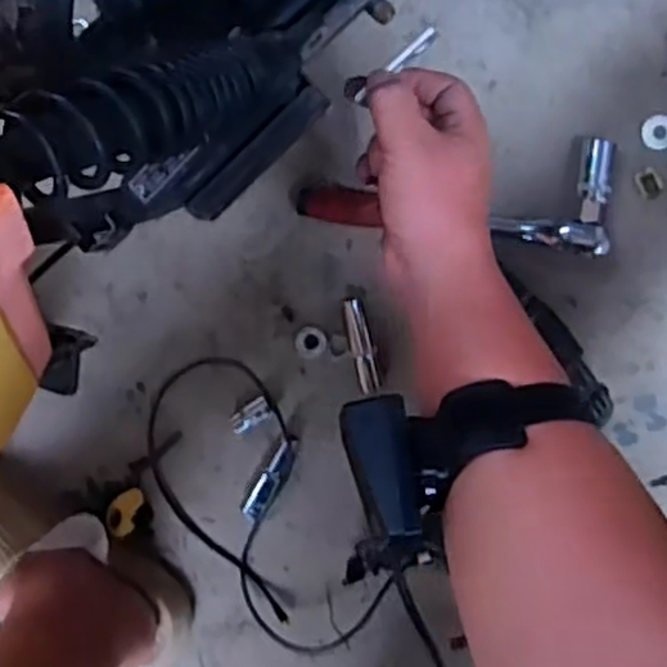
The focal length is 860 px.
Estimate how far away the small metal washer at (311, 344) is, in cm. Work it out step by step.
Edges: (311, 325), (311, 359)
Actual size ≈ 2.9 cm
Size in the image = 359 - 325 = 34 px
Distance from the camera = focal length · actual size / size in the image = 860 · 2.9 / 34 = 73.4 cm
